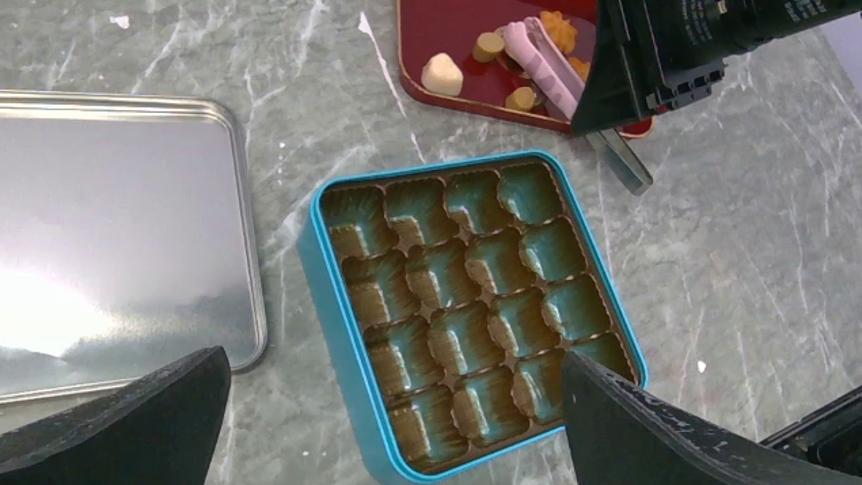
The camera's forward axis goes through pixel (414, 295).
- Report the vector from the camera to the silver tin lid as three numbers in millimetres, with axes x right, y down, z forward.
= (-200, -24, 339)
